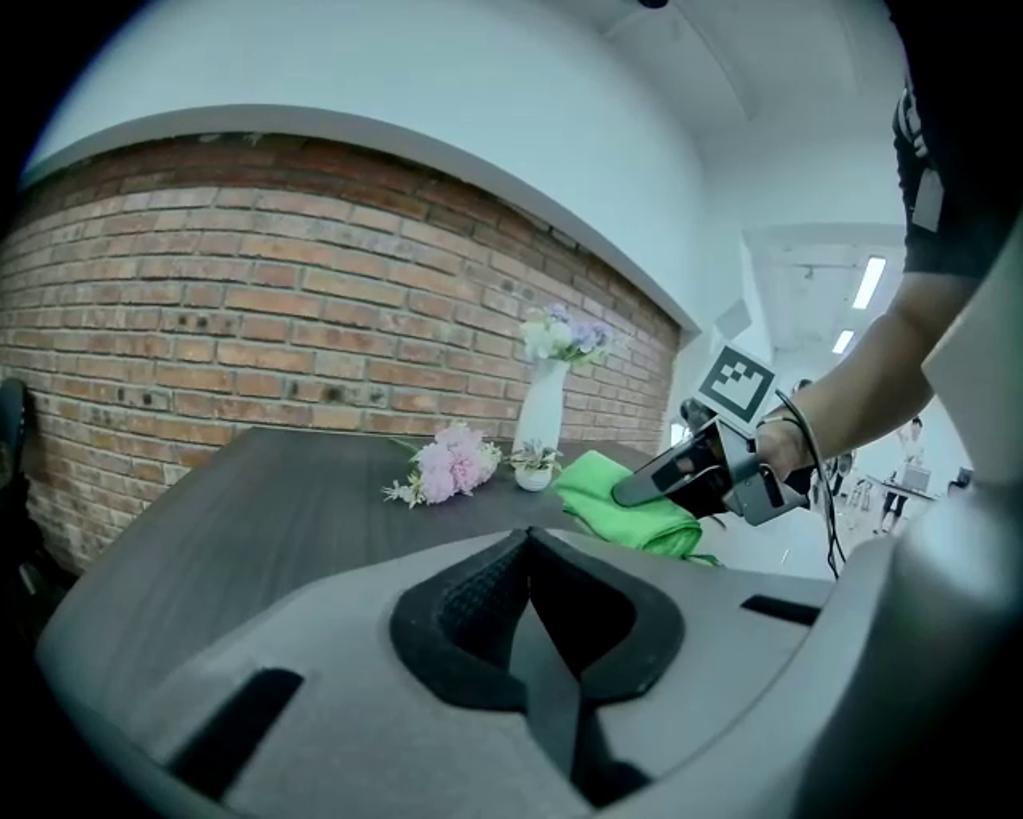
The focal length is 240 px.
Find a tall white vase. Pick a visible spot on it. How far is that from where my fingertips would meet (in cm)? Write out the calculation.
Where the fingertips would meet: at (536, 522), depth ≈ 11.0 cm
Tall white vase: at (545, 399), depth ≈ 48.1 cm
Ahead = object depth - fingertip depth = 48.1 - 11.0 = 37.1 cm
Right of the fingertips ≈ 4.3 cm
Down from the fingertips ≈ -7.6 cm
Straight-line distance = √(ahead² + right² + down²) = √(37.1² + 4.3² + (-7.6)²) = 38.1 cm
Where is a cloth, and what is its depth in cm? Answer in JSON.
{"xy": [659, 527], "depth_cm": 20.6}
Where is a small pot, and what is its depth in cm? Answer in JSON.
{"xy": [531, 479], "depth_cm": 38.8}
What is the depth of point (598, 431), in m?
0.96
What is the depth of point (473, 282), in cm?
58.1
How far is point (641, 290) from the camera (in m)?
0.89
